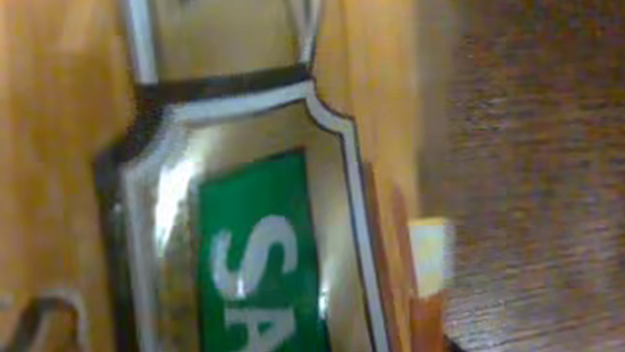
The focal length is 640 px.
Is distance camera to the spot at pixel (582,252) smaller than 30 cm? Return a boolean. true
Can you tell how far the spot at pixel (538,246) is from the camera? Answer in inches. about 4.6 in
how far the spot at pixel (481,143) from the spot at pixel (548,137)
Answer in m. about 0.012 m
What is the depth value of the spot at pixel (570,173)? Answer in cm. about 11.6 cm
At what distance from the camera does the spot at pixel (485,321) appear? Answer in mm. about 116 mm
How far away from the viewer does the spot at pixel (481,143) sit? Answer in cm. about 11.2 cm
